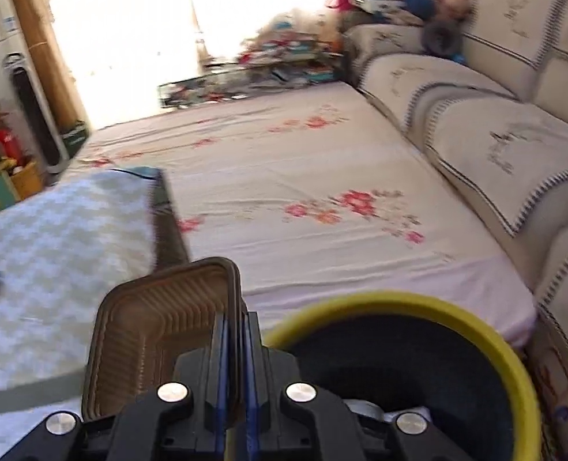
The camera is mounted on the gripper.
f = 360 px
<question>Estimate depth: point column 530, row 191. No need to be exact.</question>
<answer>743 mm</answer>
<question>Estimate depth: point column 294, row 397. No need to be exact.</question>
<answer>75 mm</answer>
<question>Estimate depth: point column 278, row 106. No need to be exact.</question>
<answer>1988 mm</answer>
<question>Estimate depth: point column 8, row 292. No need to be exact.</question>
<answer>254 mm</answer>
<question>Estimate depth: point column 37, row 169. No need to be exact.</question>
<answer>1955 mm</answer>
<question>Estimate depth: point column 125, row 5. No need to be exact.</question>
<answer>2004 mm</answer>
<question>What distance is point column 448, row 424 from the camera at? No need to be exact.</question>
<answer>278 mm</answer>
